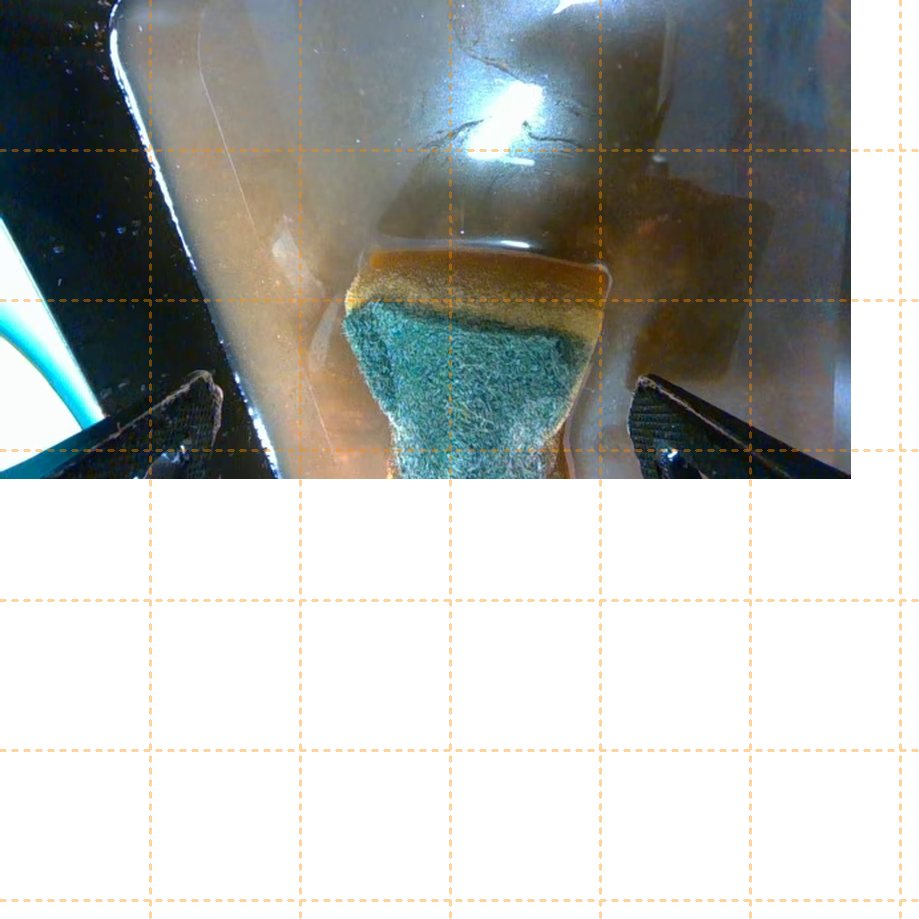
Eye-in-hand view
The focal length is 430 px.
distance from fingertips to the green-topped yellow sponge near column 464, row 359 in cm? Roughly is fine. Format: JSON {"result_cm": 2}
